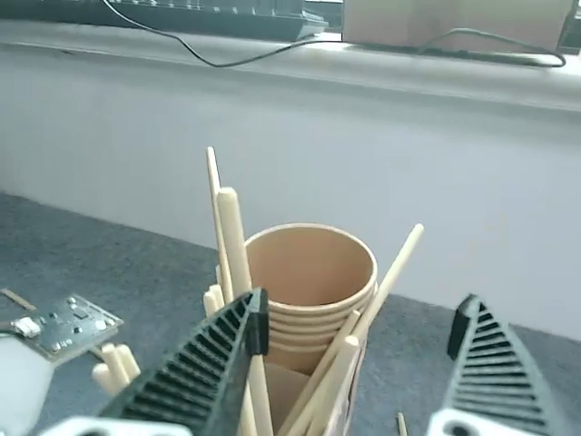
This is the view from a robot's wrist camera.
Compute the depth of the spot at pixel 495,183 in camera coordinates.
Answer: 39.6 cm
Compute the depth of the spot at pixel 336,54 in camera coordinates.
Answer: 37.6 cm
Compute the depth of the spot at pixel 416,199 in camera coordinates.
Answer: 43.1 cm
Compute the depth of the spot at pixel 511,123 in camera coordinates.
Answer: 36.8 cm
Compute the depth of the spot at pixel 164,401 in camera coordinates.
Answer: 8.0 cm
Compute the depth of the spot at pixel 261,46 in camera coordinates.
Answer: 40.2 cm
